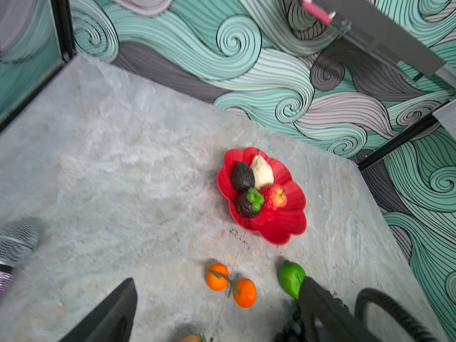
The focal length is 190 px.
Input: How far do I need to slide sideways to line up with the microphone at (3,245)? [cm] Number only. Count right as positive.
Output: -26.5
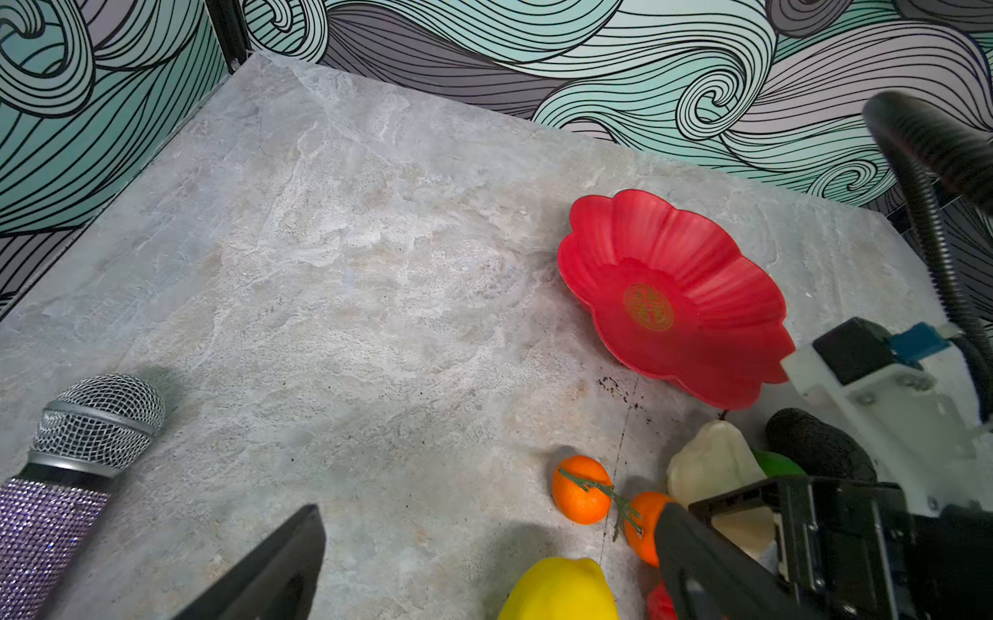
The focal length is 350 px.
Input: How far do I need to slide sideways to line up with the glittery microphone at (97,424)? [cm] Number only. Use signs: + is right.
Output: -21.1
